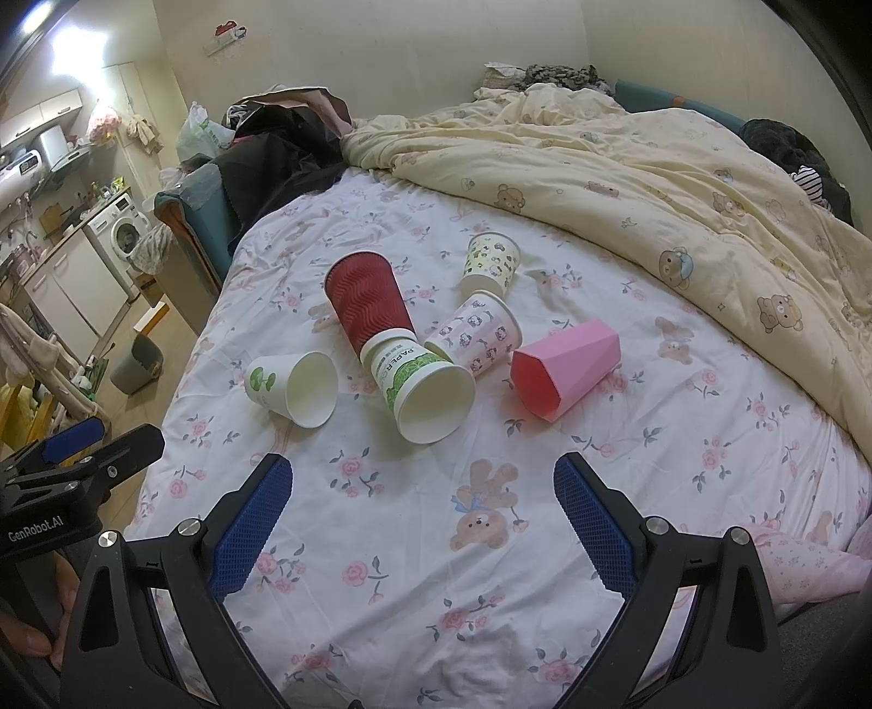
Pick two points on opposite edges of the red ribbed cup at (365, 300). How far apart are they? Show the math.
Real size ≈ 7.2 cm
Opposite edges: (336, 313), (397, 286)
Size in pixels = √((397 - 336)² + (313 - 286)²) = 67 px
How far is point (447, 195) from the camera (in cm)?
60.6
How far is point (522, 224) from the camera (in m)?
0.479
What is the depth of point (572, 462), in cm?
10.0
